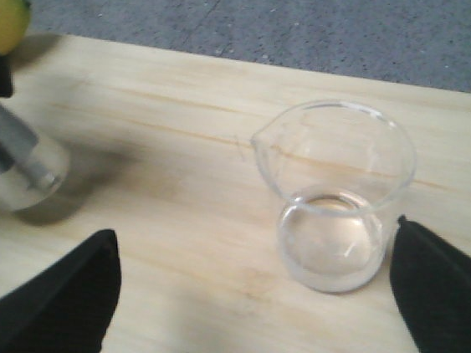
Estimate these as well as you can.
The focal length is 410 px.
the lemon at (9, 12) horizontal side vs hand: left
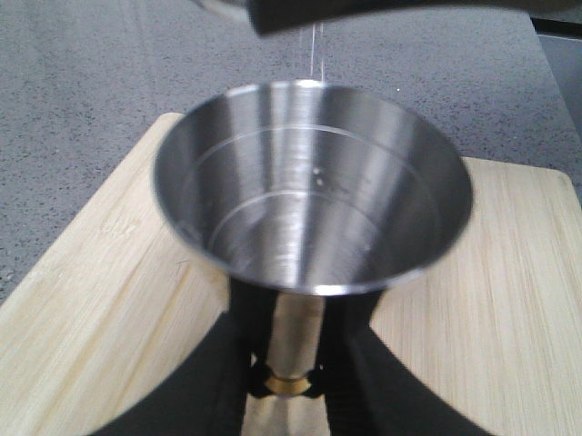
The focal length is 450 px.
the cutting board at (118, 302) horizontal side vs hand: left
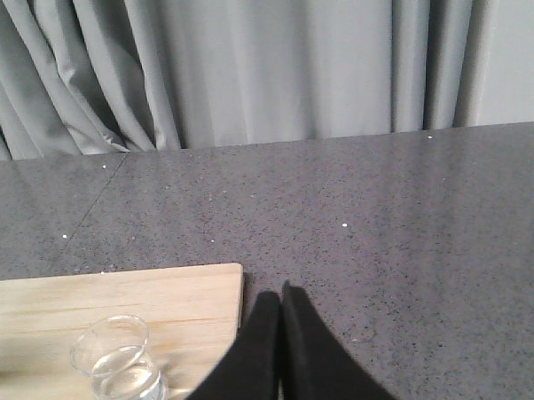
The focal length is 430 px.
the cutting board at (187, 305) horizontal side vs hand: left
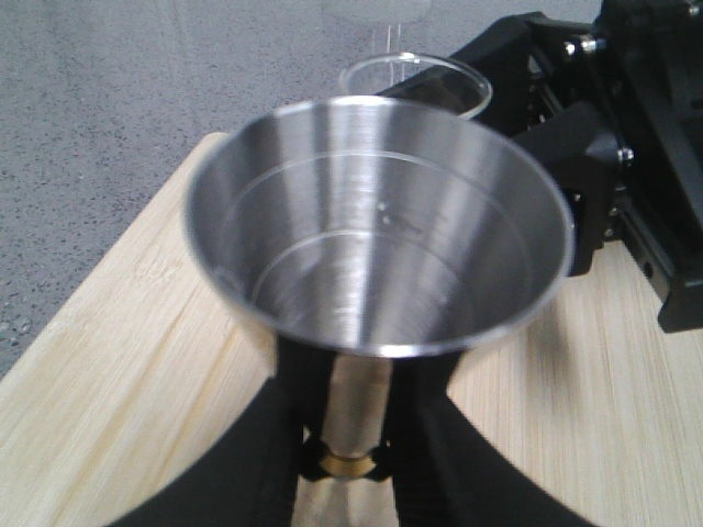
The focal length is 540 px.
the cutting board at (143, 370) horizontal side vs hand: left
